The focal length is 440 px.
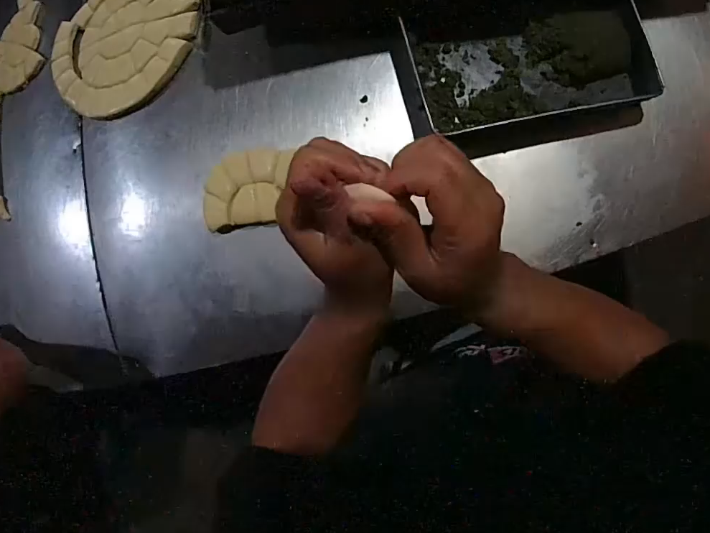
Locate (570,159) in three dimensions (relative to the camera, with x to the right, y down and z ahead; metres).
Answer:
(0.316, -0.156, 0.583)

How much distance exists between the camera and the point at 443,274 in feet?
0.828

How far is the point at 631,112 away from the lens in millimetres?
567

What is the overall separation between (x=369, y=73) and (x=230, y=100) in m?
0.218

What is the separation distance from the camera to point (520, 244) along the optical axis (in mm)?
589

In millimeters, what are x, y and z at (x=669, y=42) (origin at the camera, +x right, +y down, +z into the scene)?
(530, -385, 543)

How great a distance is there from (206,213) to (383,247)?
0.454 m

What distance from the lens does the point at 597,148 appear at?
1.885 feet

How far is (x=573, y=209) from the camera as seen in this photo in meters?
0.586

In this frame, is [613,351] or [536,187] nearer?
[613,351]

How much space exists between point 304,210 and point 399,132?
40.6cm

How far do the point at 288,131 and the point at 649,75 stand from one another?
1.826 ft

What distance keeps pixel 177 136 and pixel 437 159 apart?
549 millimetres

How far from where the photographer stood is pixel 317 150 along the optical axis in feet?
0.826

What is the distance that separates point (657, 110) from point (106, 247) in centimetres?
95.3

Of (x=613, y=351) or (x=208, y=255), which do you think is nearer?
(x=613, y=351)

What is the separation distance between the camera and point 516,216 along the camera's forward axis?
1.928ft

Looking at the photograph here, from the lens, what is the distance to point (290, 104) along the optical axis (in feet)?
2.038

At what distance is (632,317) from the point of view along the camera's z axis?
0.335 meters

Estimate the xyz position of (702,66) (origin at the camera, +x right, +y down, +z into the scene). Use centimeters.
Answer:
(59.5, -34.6, 53.3)
